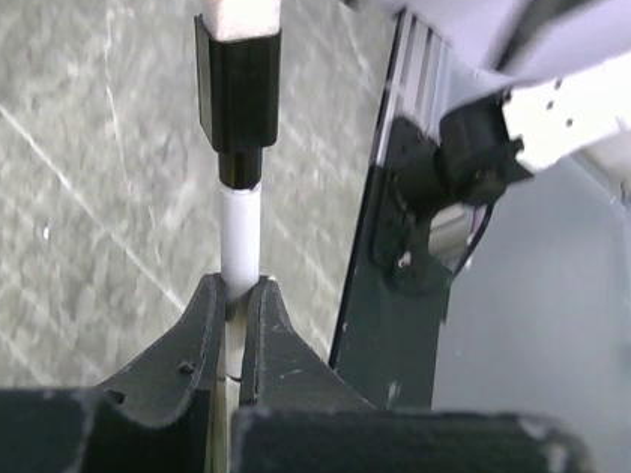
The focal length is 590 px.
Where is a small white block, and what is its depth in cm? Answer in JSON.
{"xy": [244, 6], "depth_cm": 9.3}
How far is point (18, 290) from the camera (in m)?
0.380
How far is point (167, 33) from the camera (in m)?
0.527
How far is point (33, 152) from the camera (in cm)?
41.7
